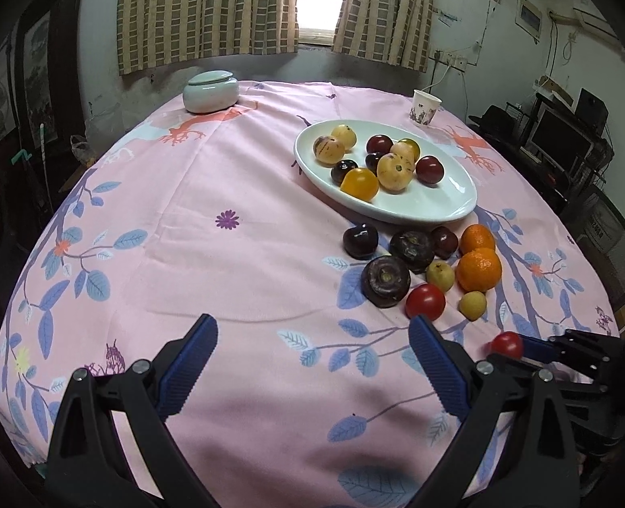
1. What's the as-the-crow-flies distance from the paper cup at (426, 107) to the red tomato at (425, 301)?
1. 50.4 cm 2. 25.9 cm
1
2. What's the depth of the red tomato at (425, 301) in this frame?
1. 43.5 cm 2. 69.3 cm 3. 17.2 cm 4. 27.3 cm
3
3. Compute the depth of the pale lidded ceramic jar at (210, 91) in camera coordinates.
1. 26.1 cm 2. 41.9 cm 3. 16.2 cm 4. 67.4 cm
2
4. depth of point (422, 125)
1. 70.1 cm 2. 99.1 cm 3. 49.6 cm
3
